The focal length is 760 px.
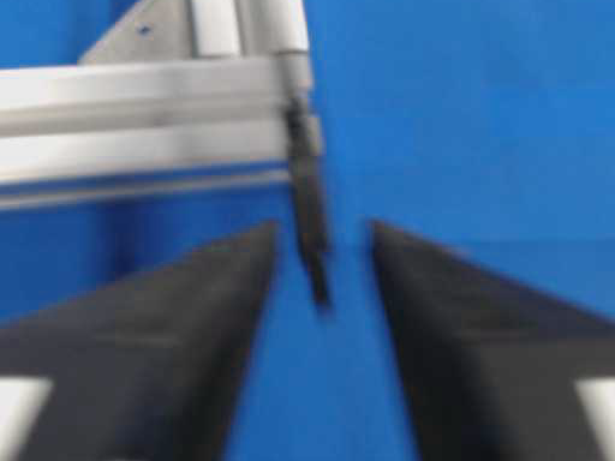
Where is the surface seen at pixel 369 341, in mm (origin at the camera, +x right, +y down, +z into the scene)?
(18, 33, 225)

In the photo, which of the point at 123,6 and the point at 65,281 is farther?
the point at 123,6

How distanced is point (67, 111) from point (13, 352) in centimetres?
13.7

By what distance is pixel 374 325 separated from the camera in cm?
22.6

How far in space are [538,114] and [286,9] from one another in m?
0.09

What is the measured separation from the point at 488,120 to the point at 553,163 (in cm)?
2.5

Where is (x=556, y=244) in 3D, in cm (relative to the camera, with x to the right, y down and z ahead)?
(7.9, 0.4, 24.2)

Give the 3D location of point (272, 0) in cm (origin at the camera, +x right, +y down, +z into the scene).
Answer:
(-1.0, -6.6, 21.6)

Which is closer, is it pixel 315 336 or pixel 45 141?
pixel 45 141

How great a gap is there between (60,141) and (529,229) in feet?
0.47

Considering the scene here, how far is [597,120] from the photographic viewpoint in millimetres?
255

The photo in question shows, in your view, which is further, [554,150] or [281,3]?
[554,150]

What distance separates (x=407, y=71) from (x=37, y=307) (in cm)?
13.5

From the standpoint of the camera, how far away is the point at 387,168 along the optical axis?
0.784ft

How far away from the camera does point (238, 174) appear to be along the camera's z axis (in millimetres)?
219

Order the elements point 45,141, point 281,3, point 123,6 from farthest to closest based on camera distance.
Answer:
point 123,6
point 281,3
point 45,141

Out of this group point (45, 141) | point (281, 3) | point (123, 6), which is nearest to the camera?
point (45, 141)

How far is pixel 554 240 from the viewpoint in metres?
0.24

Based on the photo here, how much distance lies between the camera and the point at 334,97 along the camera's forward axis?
9.53 inches

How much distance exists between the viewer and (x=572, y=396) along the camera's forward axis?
6.9 cm

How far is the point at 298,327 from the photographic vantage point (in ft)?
0.73

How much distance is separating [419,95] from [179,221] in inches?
3.45

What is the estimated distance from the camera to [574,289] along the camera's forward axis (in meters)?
0.24
